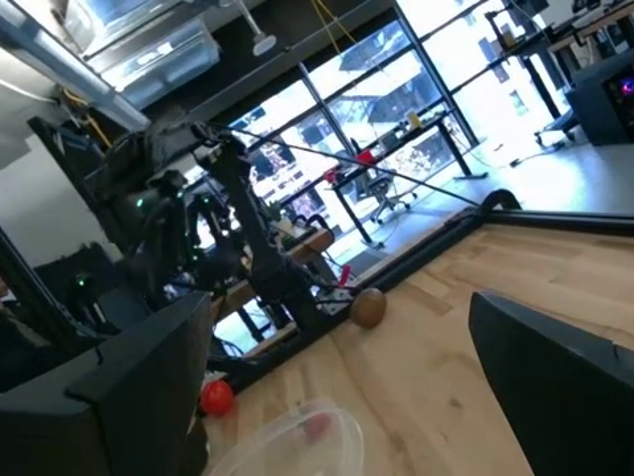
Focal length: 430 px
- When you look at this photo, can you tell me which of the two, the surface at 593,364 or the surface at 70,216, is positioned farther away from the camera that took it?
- the surface at 70,216
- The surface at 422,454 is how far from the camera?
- 0.377m
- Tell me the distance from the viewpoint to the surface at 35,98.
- 3.342m
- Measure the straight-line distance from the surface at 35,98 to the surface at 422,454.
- 3.981m
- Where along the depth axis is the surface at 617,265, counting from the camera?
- 0.453m
